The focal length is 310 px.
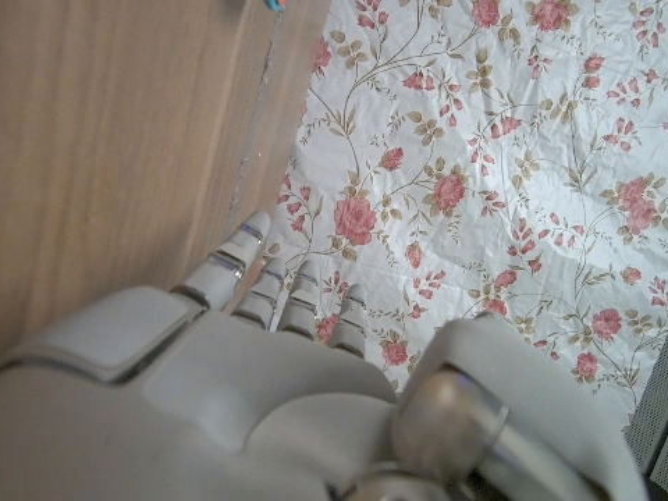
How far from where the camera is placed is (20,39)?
0.073 metres

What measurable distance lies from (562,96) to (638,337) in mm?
466

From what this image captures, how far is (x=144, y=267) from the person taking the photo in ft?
0.513

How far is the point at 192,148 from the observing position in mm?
176

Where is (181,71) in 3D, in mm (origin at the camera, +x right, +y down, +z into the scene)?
(-71, -77, 144)

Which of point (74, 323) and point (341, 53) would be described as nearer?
point (74, 323)

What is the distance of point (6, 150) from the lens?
2.99 inches

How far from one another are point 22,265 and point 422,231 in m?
0.563

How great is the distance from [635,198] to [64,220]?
840 millimetres

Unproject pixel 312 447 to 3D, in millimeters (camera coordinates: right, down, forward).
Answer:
(-4, 33, 55)

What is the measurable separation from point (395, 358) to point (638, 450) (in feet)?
4.356

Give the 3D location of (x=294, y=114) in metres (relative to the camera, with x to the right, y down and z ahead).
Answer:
(-0.060, -0.187, 0.466)

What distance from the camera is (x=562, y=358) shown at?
63.2 centimetres

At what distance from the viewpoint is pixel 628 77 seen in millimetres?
589

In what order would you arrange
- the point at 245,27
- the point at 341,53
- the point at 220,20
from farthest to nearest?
1. the point at 341,53
2. the point at 245,27
3. the point at 220,20

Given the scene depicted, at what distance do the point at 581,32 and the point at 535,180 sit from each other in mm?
243

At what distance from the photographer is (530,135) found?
1.926 ft

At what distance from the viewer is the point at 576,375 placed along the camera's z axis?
637mm

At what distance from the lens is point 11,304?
88 millimetres

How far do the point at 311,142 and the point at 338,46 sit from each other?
15.4 cm

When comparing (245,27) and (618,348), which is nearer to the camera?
(245,27)

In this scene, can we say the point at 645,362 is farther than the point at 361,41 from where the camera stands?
Yes

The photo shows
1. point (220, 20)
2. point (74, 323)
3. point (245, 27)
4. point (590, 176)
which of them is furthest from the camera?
point (590, 176)
